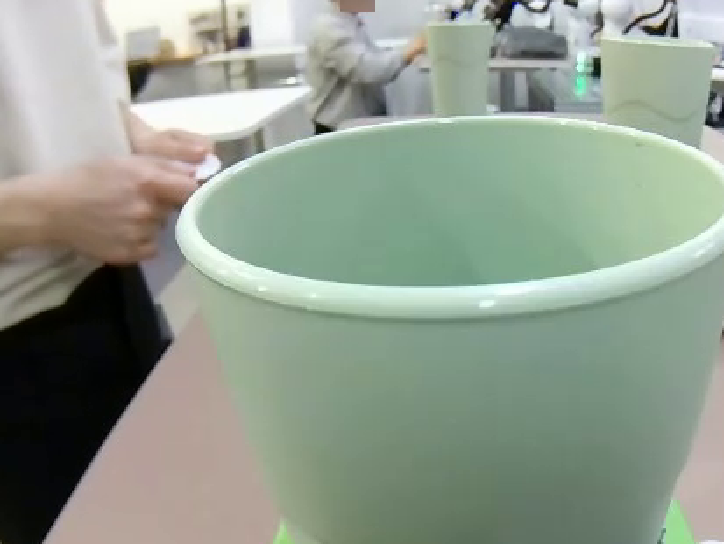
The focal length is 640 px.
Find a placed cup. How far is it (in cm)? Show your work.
Position in the image: (460, 46)
Edge pixels: (432, 68), (488, 68)
Apparent size = 488 - 432 = 56 px
Physical size ~ 7.3 cm
Depth = focal length * physical size / apparent size = 640 * 7.3 / 56 = 83.4 cm
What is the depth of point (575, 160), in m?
0.114
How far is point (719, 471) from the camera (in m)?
0.257
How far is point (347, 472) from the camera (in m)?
0.070
